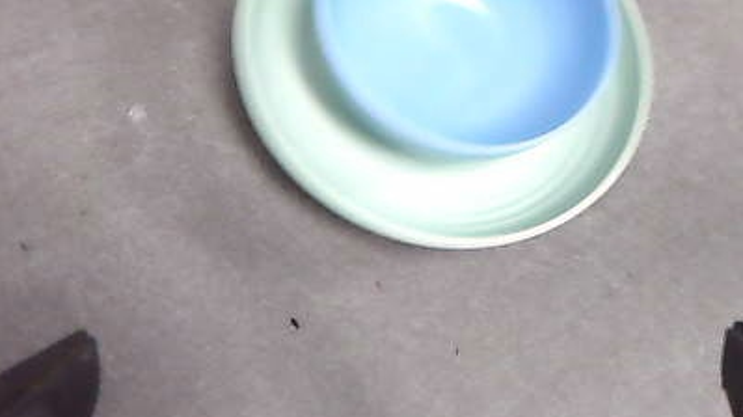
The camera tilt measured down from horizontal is 60 deg.
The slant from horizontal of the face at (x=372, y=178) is 16 deg.
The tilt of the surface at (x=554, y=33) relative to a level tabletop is 45 deg.
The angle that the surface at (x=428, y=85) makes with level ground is 8 deg.
